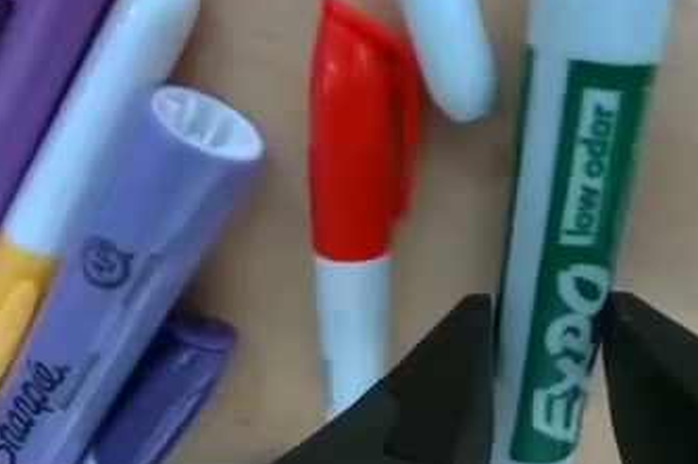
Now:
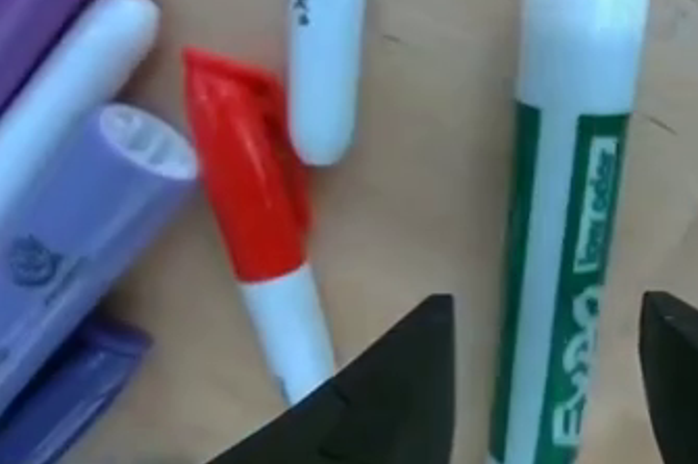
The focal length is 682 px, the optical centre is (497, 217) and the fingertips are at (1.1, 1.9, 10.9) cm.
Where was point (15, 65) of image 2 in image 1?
[62, 55]
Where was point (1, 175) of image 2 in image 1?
[65, 174]
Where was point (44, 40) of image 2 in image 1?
[88, 25]
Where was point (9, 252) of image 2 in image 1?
[82, 255]
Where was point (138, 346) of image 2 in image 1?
[225, 341]
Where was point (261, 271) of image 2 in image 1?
[355, 252]
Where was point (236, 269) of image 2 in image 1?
[324, 251]
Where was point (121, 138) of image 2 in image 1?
[177, 122]
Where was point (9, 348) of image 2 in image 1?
[98, 352]
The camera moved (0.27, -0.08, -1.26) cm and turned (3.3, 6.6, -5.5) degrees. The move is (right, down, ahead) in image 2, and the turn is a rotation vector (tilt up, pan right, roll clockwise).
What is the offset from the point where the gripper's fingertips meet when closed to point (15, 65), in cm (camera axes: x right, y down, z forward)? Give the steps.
In image 1: (62, 55)
Lens distortion: small
With the camera's turn undone = (62, 55) rotated by (-3.3, -6.6, 5.5) degrees = (-33, 37)
Shift in x = -33 - 15 = -48 px
Pixels from centre = -33 - 497 = -530 px
Depth = (focal length × move right - pixels from centre × move ahead) / shift = (682 × 0.27 - (-530) × (-1.26)) / (-48) = (184.14 - 667.8) / (-48) = -483.66 / (-48) = 10.1 cm
Right of the camera = (x - centre x) × depth / focal length = (15 - 497) × 10.1 / 682 = -7.1 cm
Down from the camera = (y - centre y) × depth / focal length = (65 - 217) × 10.1 / 682 = -2.3 cm
Offset = (right, down, depth) - fingertips = (-7.1, -2.3, 10.1) - (1.1, 1.9, 10.9) = (-8.2, -4.2, -0.8) cm
If I closed now, would that point be between the fingertips? no
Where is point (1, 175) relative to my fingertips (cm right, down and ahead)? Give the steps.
In image 1: (65, 174)
Lens distortion: small
With the camera's turn undone = (65, 174) rotated by (-3.3, -6.6, 5.5) degrees = (-47, 163)
Shift in x = -47 - 1 = -48 px
Pixels from centre = -47 - 497 = -544 px
Depth = (focal length × move right - pixels from centre × move ahead) / shift = (682 × 0.27 - (-544) × (-1.26)) / (-48) = (184.14 - 685.44) / (-48) = -501.3 / (-48) = 10.4 cm
Right of the camera = (x - centre x) × depth / focal length = (1 - 497) × 10.4 / 682 = -7.6 cm
Down from the camera = (y - centre y) × depth / focal length = (175 - 217) × 10.4 / 682 = -0.6 cm
Offset = (right, down, depth) - fingertips = (-7.6, -0.6, 10.4) - (1.1, 1.9, 10.9) = (-8.7, -2.5, -0.5) cm
If I closed now, would that point be between the fingertips? no
